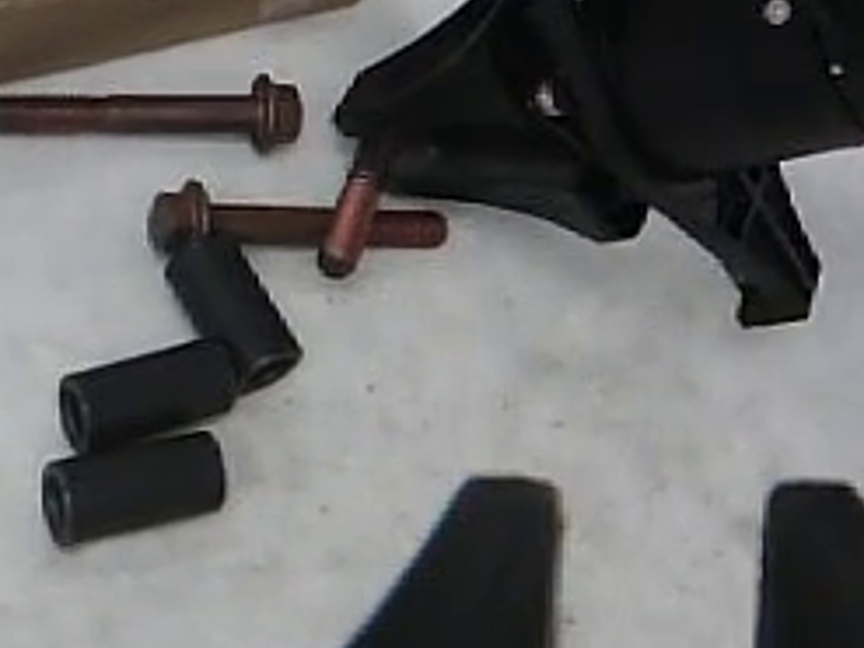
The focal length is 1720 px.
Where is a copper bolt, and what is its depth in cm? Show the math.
Location: (365, 183)
Edges: (332, 274), (380, 153)
Span in pixels = √((380 - 332)² + (274 - 153)²) = 130 px
True span ≈ 3.3 cm
Distance = focal length × true span / span in pixels = 1720 × 3.3 / 130 = 43.7 cm
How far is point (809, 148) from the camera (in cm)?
37.7
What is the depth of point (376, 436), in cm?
40.5
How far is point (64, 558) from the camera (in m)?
0.358
